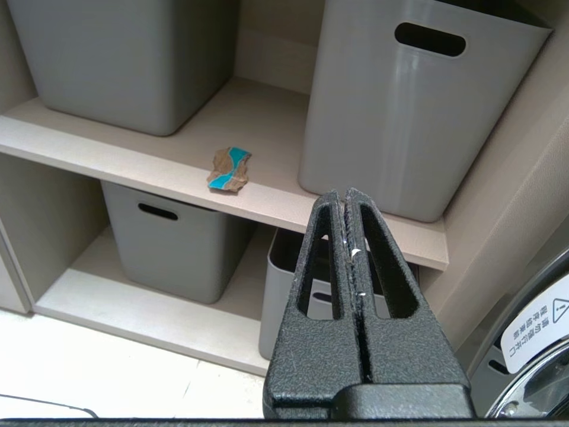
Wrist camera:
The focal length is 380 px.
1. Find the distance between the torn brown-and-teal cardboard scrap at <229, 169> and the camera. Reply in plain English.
Seen from the camera, the torn brown-and-teal cardboard scrap at <229, 169> lies at a depth of 62.1 centimetres.
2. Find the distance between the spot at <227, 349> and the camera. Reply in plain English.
Seen from the camera, the spot at <227, 349> lies at a depth of 84.3 centimetres.
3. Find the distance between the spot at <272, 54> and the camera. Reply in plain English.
Seen from the camera, the spot at <272, 54> lies at a depth of 86.7 centimetres.
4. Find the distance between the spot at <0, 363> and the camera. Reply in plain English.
Seen from the camera, the spot at <0, 363> lies at a depth of 79.7 centimetres.
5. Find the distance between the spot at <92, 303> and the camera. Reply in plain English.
Seen from the camera, the spot at <92, 303> lies at a depth of 88.4 centimetres.
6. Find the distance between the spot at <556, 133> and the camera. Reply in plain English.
Seen from the camera, the spot at <556, 133> lies at a depth of 32.9 centimetres.
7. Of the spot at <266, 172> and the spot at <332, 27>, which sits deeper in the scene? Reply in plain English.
For the spot at <266, 172> versus the spot at <332, 27>, the deeper object is the spot at <266, 172>.
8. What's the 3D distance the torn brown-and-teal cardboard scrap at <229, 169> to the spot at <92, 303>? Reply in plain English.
The segment joining the torn brown-and-teal cardboard scrap at <229, 169> and the spot at <92, 303> has a length of 50.6 centimetres.
